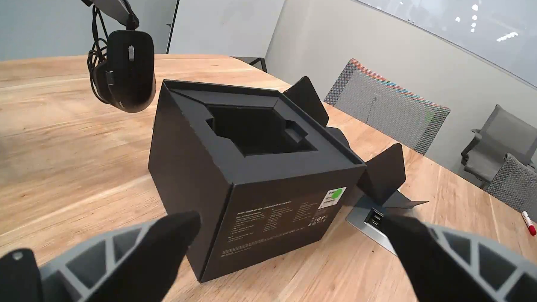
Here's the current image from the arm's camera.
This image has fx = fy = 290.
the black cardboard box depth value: 31.8 cm
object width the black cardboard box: 26.4 cm
